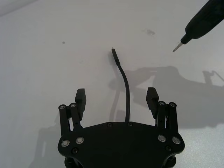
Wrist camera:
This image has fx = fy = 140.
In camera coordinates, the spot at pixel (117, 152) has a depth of 9.6 centimetres.
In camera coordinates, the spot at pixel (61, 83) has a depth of 25.3 centimetres.
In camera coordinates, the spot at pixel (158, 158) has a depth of 9.2 centimetres.
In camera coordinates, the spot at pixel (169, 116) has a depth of 14.0 centimetres.
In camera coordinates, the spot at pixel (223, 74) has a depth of 26.6 centimetres.
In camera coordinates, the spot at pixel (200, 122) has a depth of 21.9 centimetres.
